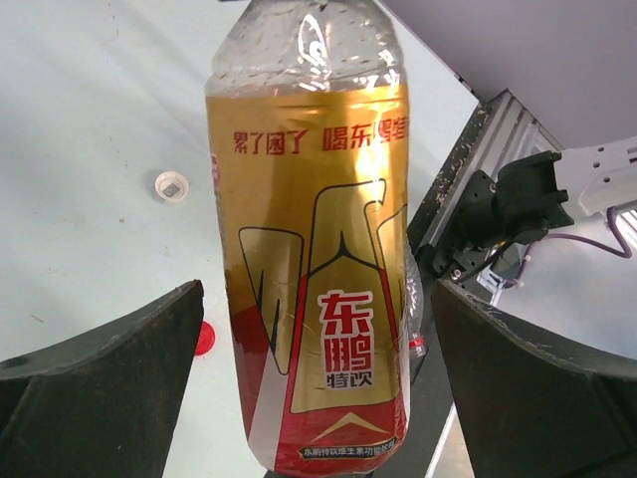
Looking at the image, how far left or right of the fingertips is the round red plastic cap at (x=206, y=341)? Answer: 4.1 inches left.
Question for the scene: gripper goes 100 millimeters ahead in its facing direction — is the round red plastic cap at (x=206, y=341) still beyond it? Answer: No.
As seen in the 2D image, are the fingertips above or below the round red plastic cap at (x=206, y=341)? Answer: Above.
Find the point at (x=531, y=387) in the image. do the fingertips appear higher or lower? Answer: Higher.
